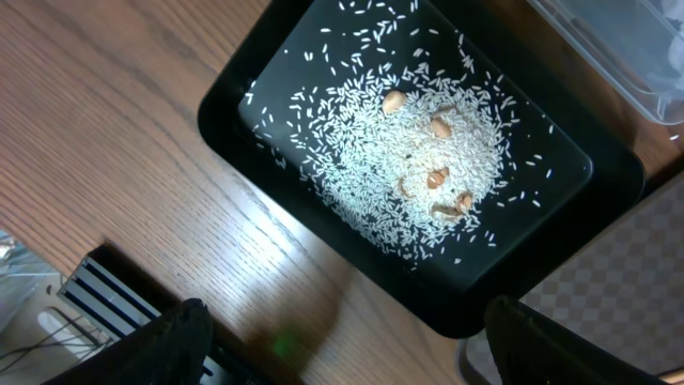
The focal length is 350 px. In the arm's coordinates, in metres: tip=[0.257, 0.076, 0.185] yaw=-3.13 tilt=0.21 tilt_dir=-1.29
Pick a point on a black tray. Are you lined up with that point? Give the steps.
Black tray: pixel (590, 191)
Going straight down, the gripper lands at: (357, 174)
Error right in the image: about 0.180 m
Error up in the image: about -0.007 m
Image right, in the arm's axes = (cos(yaw), sin(yaw)) = (cos(-3.13), sin(-3.13)) = (-1.000, -0.012)
Image up, in the arm's axes = (-sin(yaw), cos(yaw)) = (0.012, -1.000)
Move = error right * image right + error up * image up = 0.180 * (-1.000, -0.012) + (-0.007) * (0.012, -1.000) = (-0.180, 0.005) m
Target = tip + move = (0.257, 0.076) + (-0.180, 0.005) = (0.077, 0.081) m
Length of the move = sqrt((-0.180)^2 + 0.005^2) = 0.180 m
Lined up (within 0.02 m)? 0.180 >= 0.02, so no
